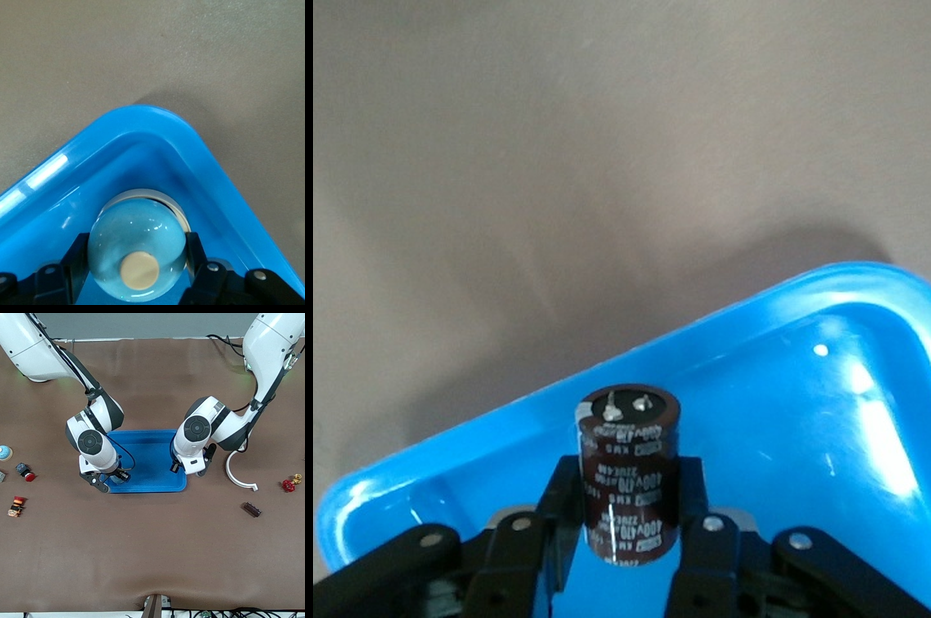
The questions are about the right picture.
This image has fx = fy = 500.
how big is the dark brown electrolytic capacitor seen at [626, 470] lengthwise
Maybe 5 cm.

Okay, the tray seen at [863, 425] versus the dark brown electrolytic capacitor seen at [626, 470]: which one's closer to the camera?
The dark brown electrolytic capacitor is nearer the lens.

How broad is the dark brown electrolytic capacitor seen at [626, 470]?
I'd estimate 3 cm.

